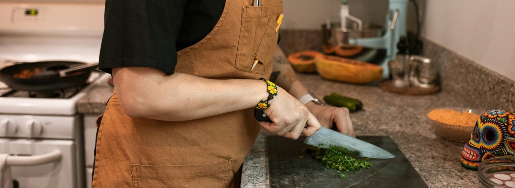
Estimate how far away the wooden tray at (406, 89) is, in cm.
168.0
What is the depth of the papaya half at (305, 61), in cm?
197.2
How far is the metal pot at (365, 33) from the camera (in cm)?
185.1
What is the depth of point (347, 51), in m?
1.873
